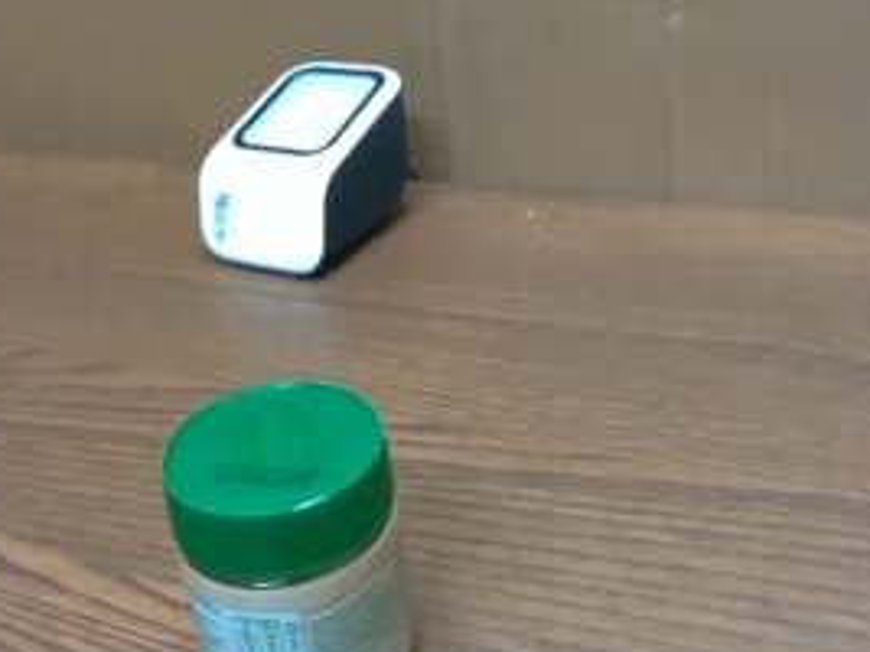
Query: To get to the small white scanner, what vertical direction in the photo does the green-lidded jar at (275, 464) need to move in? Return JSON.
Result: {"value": "up"}
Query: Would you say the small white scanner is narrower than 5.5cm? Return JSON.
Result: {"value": false}
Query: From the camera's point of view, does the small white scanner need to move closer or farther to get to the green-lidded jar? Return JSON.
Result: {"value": "closer"}
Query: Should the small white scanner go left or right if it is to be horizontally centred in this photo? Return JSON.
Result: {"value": "right"}
